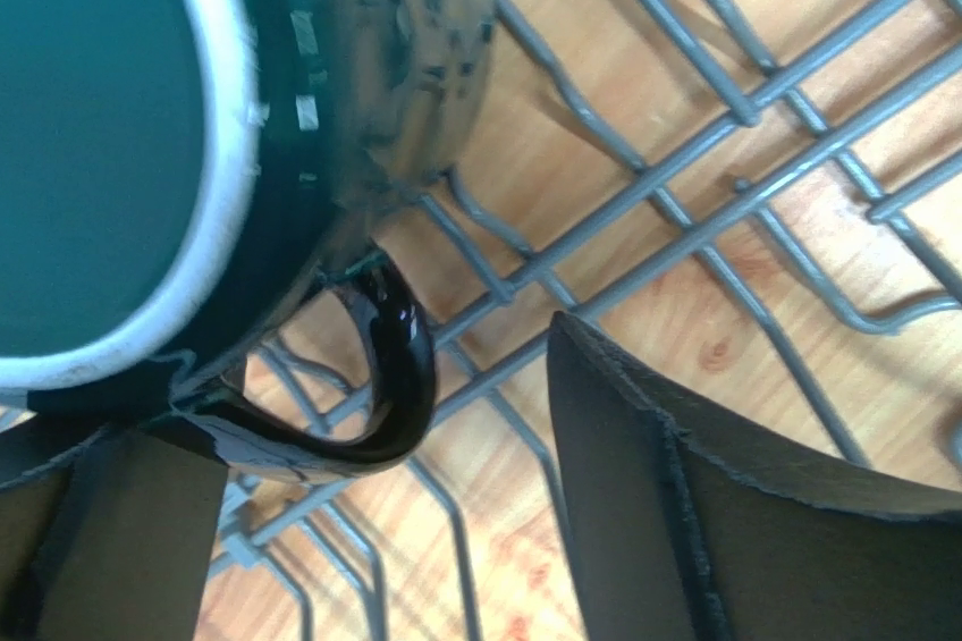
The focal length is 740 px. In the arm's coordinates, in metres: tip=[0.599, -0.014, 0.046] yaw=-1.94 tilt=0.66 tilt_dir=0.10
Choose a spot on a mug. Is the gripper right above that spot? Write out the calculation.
Mug: pixel (79, 56)
Spot straight below the gripper: (432, 295)
Gap right in the picture ≈ -0.013 m
Gap up in the picture ≈ 0.058 m
Picture right, in the arm's axes = (cos(yaw), sin(yaw)) = (cos(-1.94), sin(-1.94)) = (-0.361, -0.933)
Picture up, in the arm's axes = (-sin(yaw), cos(yaw)) = (0.933, -0.361)
Move = gap right × picture right + gap up × picture up = -0.013 × (-0.361, -0.933) + 0.058 × (0.933, -0.361) = (0.059, -0.009) m
Goal = tip + move = (0.599, -0.014) + (0.059, -0.009) = (0.658, -0.023) m
Length of the move = √(0.059² + (-0.009)²) = 0.060 m
Lined up (within 0.02 m)? 0.060 ≥ 0.02, so no
